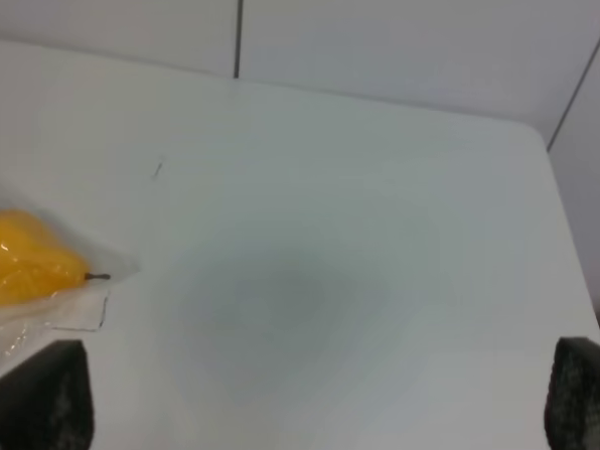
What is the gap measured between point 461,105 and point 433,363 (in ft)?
1.176

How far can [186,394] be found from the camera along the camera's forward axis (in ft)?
1.449

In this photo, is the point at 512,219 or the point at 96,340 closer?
the point at 96,340

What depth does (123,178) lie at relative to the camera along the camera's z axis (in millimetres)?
585

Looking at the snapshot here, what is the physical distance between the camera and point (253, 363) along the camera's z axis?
46.5 cm

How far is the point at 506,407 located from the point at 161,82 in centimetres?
49.4

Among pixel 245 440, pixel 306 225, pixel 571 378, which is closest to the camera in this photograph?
pixel 571 378

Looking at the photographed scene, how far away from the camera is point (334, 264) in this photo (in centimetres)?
54.3

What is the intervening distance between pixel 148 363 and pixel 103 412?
0.046m

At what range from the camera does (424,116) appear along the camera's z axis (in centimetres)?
71.9

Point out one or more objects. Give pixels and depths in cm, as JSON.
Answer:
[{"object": "pear", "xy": [22, 269], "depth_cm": 47.6}]

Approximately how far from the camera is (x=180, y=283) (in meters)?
0.509

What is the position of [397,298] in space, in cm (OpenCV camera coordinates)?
(8.3, 6.3, 52.5)

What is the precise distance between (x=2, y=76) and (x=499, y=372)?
0.585 meters

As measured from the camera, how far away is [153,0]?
665 millimetres

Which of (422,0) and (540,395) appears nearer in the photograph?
(540,395)

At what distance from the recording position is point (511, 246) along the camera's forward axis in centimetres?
58.6

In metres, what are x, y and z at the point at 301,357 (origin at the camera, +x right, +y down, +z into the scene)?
(0.001, 0.102, 0.473)
